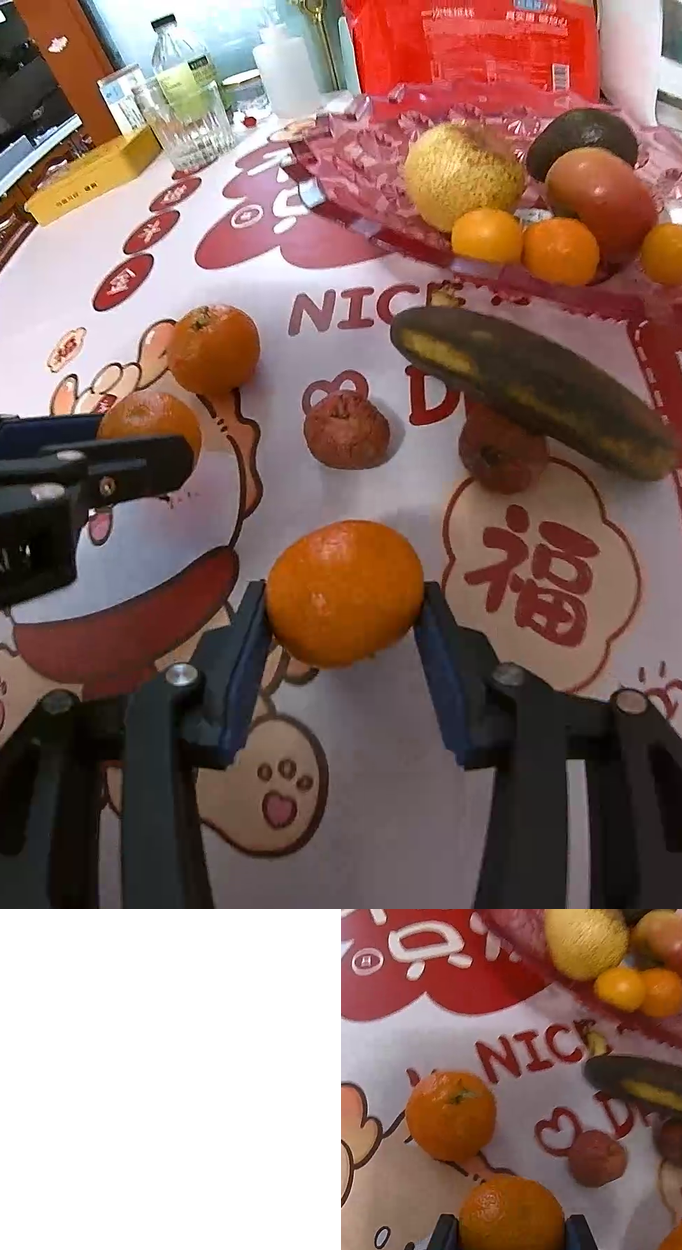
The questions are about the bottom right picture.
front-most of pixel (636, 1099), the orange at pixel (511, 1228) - The orange at pixel (511, 1228)
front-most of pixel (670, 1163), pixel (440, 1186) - Pixel (440, 1186)
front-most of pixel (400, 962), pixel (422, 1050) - Pixel (422, 1050)
